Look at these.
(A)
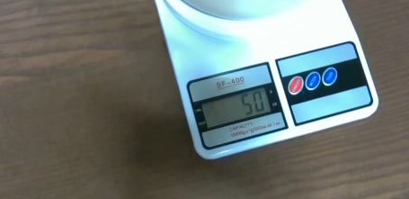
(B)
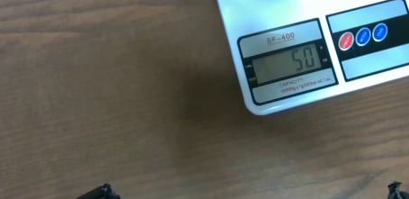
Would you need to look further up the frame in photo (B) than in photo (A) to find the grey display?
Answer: yes
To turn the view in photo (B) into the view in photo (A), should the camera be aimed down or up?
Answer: up
